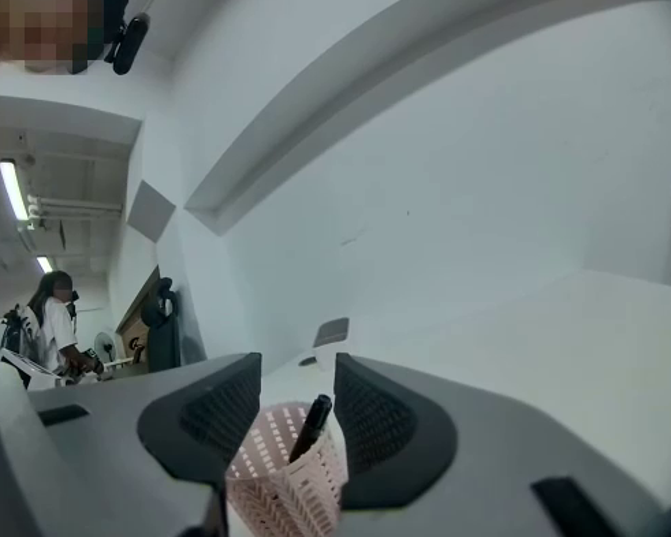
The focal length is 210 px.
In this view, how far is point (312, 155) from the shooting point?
2.066 feet

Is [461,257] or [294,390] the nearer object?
[294,390]

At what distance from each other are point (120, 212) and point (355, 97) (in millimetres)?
3534

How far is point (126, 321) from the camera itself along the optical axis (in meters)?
2.48

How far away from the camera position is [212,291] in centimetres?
77.8

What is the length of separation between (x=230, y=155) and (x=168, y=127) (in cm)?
71.8

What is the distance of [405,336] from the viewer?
0.52 metres

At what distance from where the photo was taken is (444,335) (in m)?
0.44

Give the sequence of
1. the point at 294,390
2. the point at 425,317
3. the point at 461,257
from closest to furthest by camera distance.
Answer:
the point at 294,390, the point at 461,257, the point at 425,317

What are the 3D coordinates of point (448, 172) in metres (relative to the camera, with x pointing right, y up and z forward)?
(0.288, 0.229, 0.463)

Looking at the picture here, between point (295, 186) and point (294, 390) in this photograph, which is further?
point (295, 186)

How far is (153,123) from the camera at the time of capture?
2.342 feet

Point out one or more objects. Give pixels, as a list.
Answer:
- marker (312, 427)
- holder (286, 499)

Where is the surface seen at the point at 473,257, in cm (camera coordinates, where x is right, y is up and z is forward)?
(32.9, 2.2, 46.0)

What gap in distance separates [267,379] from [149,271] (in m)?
1.45

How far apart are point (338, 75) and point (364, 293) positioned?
660mm

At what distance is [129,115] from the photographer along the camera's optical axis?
2.140 feet

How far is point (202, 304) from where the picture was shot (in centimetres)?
72.4
